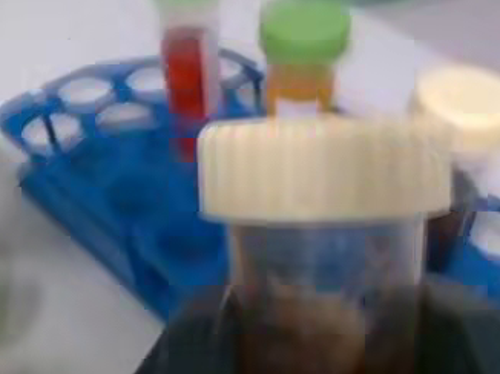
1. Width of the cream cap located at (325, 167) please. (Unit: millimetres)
13 millimetres.
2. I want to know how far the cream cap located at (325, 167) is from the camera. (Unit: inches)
2.8 inches.
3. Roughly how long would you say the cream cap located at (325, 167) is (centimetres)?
3.3 centimetres.
